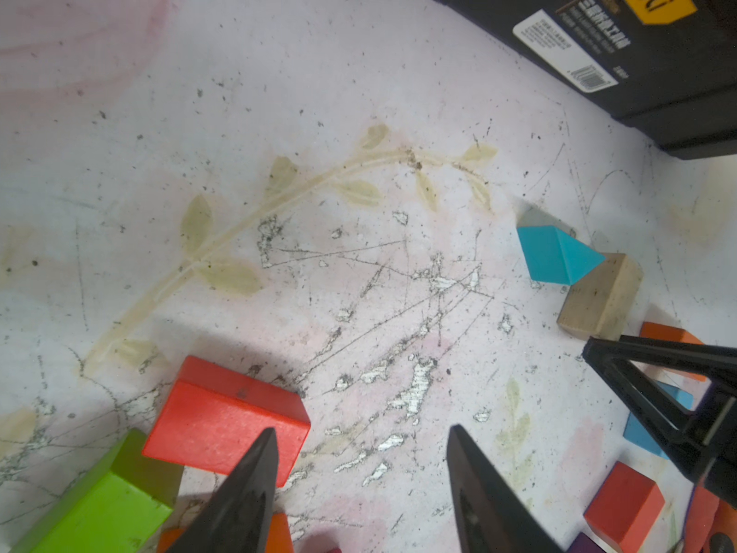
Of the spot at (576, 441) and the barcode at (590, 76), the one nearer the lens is the barcode at (590, 76).
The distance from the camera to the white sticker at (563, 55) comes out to 0.192 m.
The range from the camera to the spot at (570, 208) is 0.240 m.
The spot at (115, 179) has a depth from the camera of 0.128 m.
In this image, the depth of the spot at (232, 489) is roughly 0.071 m.
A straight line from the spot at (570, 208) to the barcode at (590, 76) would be 0.083 m long.
